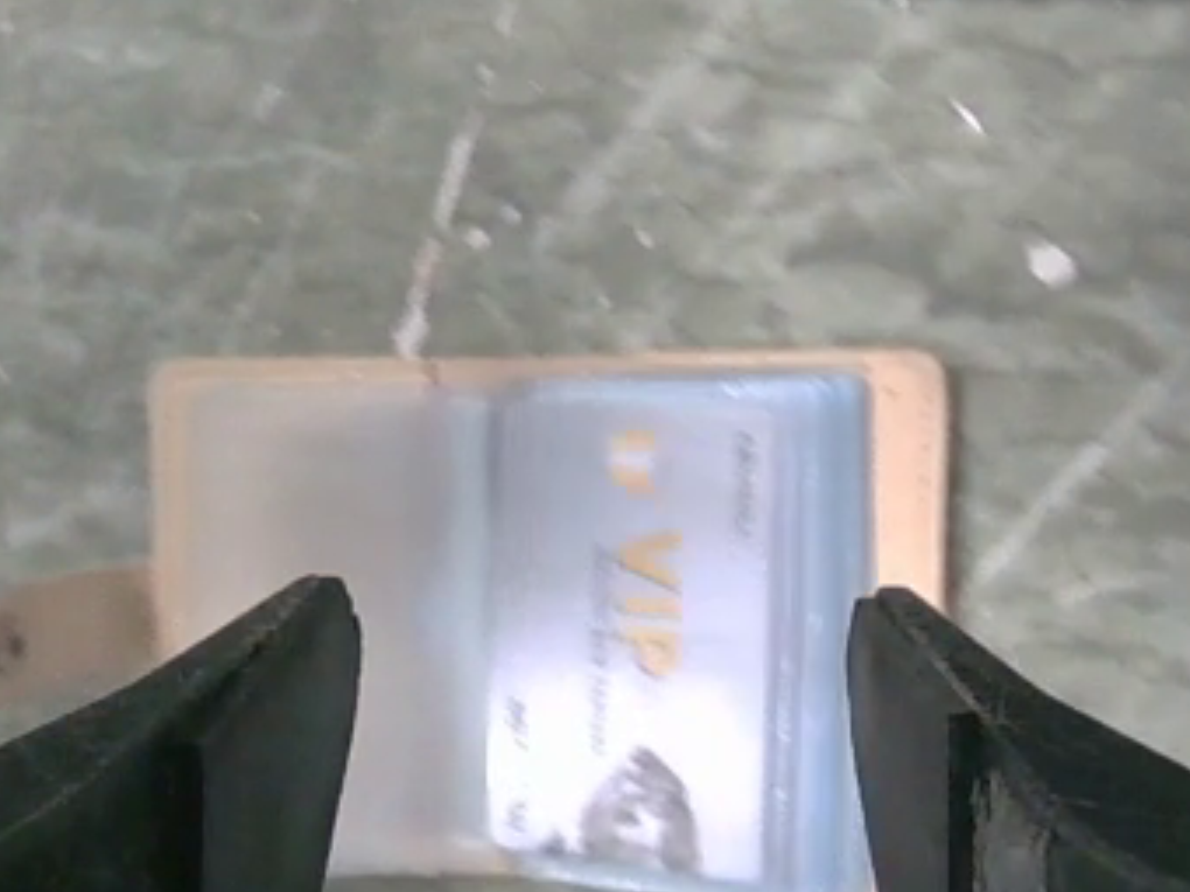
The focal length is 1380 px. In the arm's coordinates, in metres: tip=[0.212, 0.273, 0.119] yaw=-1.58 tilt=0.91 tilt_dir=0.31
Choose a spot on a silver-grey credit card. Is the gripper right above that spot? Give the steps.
Silver-grey credit card: pixel (645, 501)
Going straight down, the gripper lands at: (846, 530)
Offset right in the picture: about -0.037 m
Offset up in the picture: about 0.005 m
Picture right, in the arm's axes = (cos(yaw), sin(yaw)) = (cos(-1.58), sin(-1.58)) = (-0.009, -1.000)
Picture up, in the arm's axes = (-sin(yaw), cos(yaw)) = (1.000, -0.009)
Move = offset right * picture right + offset up * picture up = -0.037 * (-0.009, -1.000) + 0.005 * (1.000, -0.009) = (0.005, 0.037) m
Target = tip + move = (0.212, 0.273) + (0.005, 0.037) = (0.217, 0.310) m
Distance to move = sqrt(0.005^2 + 0.037^2) = 0.037 m
Lined up (within 0.02 m)? 0.037 >= 0.02, so no
